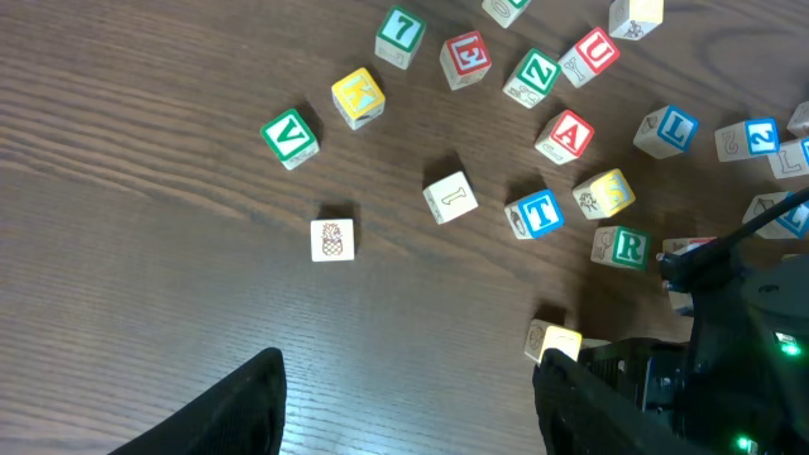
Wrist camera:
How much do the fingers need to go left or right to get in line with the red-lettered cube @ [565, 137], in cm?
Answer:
Just about 12.6 centimeters right.
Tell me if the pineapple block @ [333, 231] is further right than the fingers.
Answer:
No
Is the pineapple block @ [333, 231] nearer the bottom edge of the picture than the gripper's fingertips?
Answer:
No.
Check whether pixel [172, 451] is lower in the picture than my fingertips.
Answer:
Yes.
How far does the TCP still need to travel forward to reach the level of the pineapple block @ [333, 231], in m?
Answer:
Roughly 0.196 meters ahead of the tips.
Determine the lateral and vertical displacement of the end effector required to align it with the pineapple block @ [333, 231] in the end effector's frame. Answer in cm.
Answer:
Shift 5.3 centimeters left and 6.2 centimeters down.
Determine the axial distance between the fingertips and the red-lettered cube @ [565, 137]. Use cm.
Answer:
25.3 centimeters or so.
